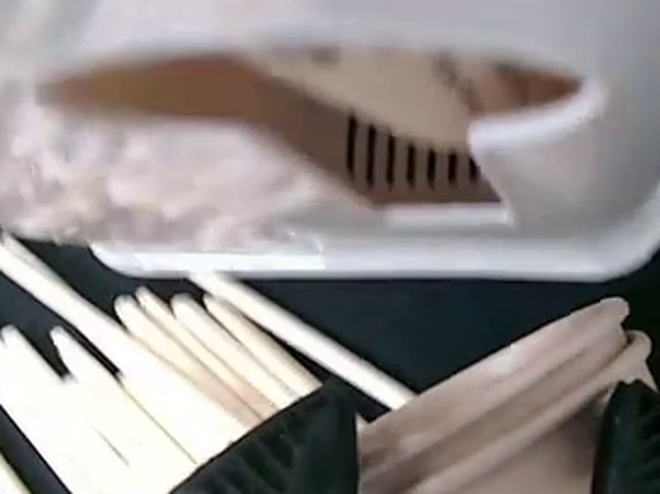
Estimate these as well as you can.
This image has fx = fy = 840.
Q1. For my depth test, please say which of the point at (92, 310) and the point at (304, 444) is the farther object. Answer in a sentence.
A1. Ranking the point at (92, 310) and the point at (304, 444) by depth, the farther comes out as the point at (92, 310).

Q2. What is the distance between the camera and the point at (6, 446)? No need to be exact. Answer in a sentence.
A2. The depth of the point at (6, 446) is 24 cm.

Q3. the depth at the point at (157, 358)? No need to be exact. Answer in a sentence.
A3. The image puts the point at (157, 358) at a depth of 22 cm.

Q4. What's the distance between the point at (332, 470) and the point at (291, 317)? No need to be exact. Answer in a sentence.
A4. The distance from the point at (332, 470) to the point at (291, 317) is 9 cm.

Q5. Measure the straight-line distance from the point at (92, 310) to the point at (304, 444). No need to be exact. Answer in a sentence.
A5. The actual distance between the point at (92, 310) and the point at (304, 444) is close to 13 cm.

